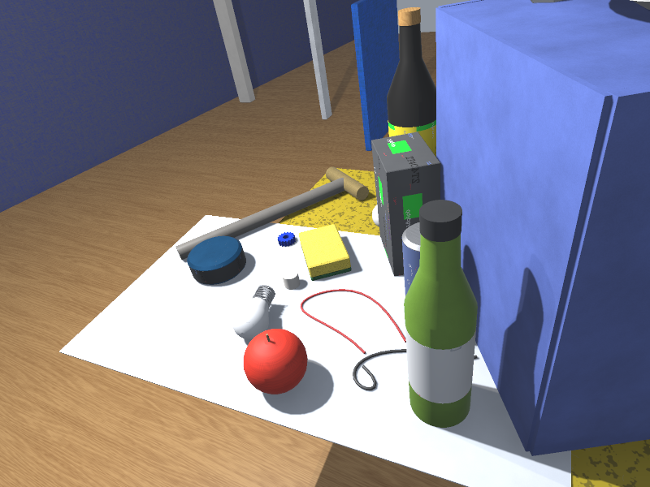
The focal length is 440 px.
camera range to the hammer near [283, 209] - 77.1 cm.
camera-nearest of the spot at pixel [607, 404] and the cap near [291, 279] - The spot at pixel [607, 404].
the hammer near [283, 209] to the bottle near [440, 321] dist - 47.1 cm.
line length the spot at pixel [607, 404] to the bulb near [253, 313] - 36.5 cm.
